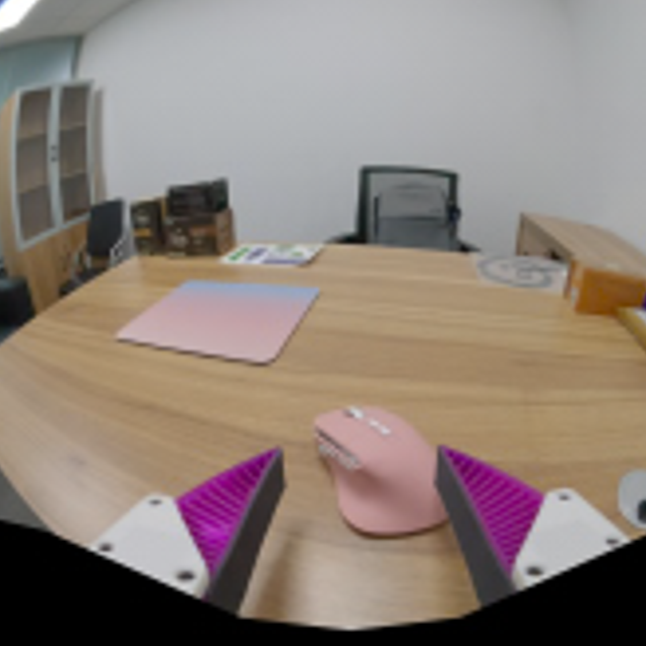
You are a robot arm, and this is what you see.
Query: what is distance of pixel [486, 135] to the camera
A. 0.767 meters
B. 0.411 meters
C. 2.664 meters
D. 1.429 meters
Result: D. 1.429 meters
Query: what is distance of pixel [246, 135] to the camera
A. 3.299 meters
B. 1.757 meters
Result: B. 1.757 meters
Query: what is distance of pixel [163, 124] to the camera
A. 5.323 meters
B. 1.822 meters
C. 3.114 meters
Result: B. 1.822 meters
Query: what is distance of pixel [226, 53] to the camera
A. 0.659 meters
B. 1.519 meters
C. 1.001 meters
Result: B. 1.519 meters
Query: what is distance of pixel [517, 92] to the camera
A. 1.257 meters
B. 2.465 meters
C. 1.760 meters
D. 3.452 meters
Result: A. 1.257 meters
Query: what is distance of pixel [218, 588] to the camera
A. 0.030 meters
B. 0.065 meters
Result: B. 0.065 meters
